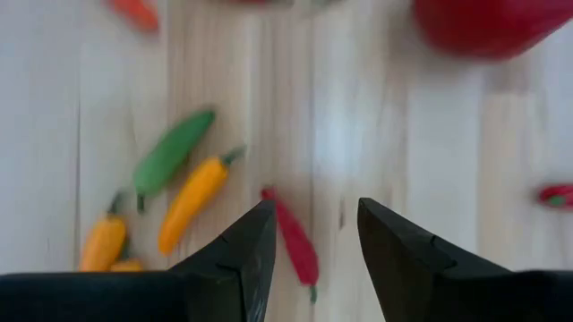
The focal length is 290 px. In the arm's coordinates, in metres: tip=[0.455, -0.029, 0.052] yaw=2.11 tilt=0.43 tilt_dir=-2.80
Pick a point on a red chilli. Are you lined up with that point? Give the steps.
Red chilli: pixel (303, 256)
Spot straight below the gripper: (300, 202)
Offset right in the picture ≈ 0.001 m
Offset up in the picture ≈ -0.029 m
Picture right, in the arm's axes = (cos(yaw), sin(yaw)) = (cos(2.11), sin(2.11)) = (-0.513, 0.858)
Picture up, in the arm's axes = (-sin(yaw), cos(yaw)) = (-0.858, -0.513)
Move = offset right * picture right + offset up * picture up = 0.001 * (-0.513, 0.858) + (-0.029) * (-0.858, -0.513) = (0.024, 0.016) m
Goal = tip + move = (0.455, -0.029) + (0.024, 0.016) = (0.479, -0.013) m
Distance to move = sqrt(0.024^2 + 0.016^2) = 0.029 m
Lined up (within 0.02 m)? 0.029 >= 0.02, so no
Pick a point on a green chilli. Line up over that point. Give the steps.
Green chilli: pixel (156, 169)
Spot straight below the gripper: (300, 202)
Offset right in the picture ≈ -0.073 m
Offset up in the picture ≈ 0.017 m
Picture right, in the arm's axes = (cos(yaw), sin(yaw)) = (cos(2.11), sin(2.11)) = (-0.513, 0.858)
Picture up, in the arm's axes = (-sin(yaw), cos(yaw)) = (-0.858, -0.513)
Move = offset right * picture right + offset up * picture up = -0.073 * (-0.513, 0.858) + 0.017 * (-0.858, -0.513) = (0.023, -0.071) m
Goal = tip + move = (0.455, -0.029) + (0.023, -0.071) = (0.478, -0.100) m
Distance to move = sqrt(0.023^2 + (-0.071)^2) = 0.075 m
Lined up before moving (within 0.02 m)? 0.075 >= 0.02, so no
